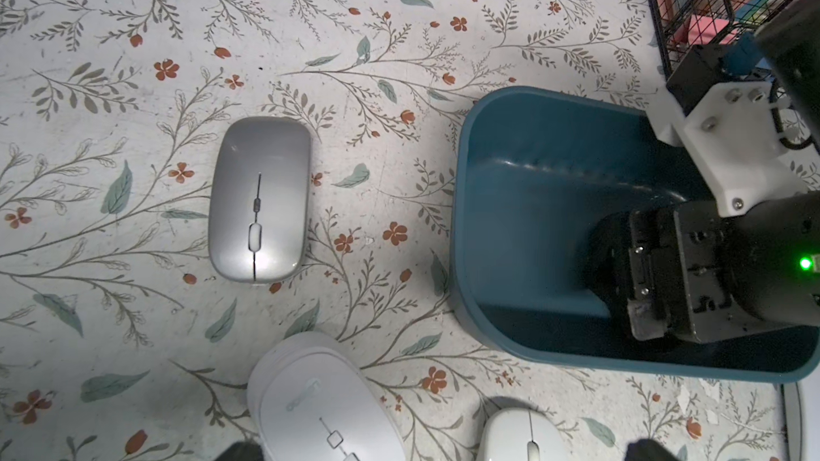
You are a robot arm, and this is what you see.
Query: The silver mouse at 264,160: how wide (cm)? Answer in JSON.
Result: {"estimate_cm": 5.6}
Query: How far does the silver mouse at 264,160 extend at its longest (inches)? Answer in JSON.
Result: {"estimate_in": 4.1}
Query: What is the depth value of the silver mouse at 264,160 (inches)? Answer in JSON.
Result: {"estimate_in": 9.4}
